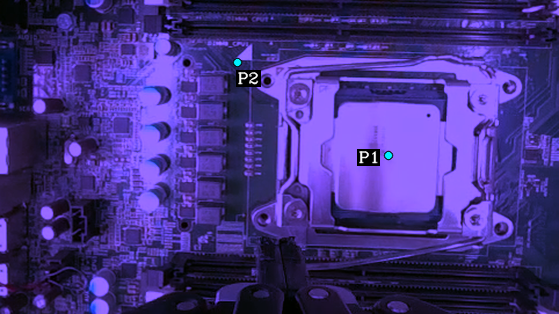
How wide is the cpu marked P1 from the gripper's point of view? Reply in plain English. My estimate is 4.1 cm.
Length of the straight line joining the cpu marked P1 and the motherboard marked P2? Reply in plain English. About 6.9 cm, straight-line.
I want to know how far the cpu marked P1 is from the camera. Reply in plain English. The camera is 17.6 cm from the cpu marked P1.
